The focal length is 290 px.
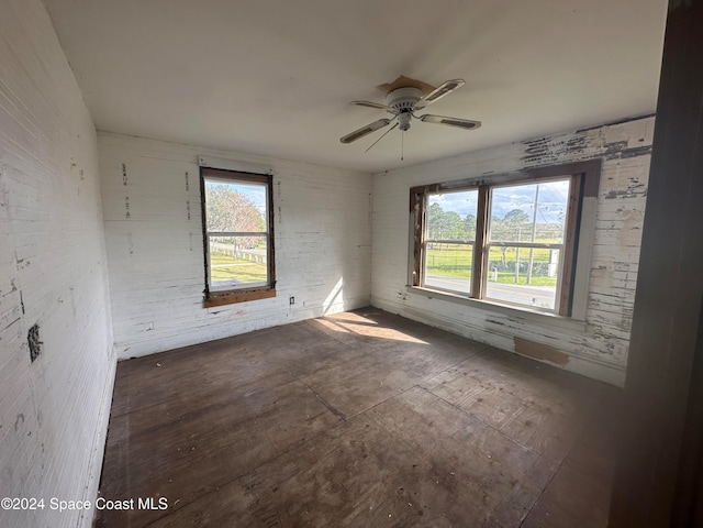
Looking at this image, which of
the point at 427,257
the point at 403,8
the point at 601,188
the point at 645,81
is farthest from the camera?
the point at 427,257

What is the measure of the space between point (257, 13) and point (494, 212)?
3326 millimetres

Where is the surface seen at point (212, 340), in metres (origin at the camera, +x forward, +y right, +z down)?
(3.91, -1.87, 1.03)

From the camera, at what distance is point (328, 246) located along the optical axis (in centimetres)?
502

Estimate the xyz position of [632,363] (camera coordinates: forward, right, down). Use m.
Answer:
(0.44, 0.42, 0.15)

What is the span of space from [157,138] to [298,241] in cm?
218

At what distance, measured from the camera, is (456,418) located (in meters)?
2.34

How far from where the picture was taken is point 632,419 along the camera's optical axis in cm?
45

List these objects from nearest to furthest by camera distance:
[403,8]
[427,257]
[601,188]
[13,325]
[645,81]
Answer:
[13,325], [403,8], [645,81], [601,188], [427,257]

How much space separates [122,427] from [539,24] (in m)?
3.77

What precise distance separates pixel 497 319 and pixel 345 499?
2.88 meters

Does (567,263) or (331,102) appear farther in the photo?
(567,263)

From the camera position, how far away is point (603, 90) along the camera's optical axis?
219 centimetres

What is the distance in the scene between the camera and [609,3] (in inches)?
54.4

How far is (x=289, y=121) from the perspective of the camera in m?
2.81

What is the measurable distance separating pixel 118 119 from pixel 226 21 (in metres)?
2.02

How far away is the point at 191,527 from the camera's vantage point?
150 cm

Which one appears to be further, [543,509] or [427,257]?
[427,257]

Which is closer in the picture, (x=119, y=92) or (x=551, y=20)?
(x=551, y=20)

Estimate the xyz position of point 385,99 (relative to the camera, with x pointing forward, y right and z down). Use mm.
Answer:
(2322, 268, -1311)

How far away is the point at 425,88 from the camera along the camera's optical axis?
2.13 m

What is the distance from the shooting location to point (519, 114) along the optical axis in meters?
2.65

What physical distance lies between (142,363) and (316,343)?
198cm
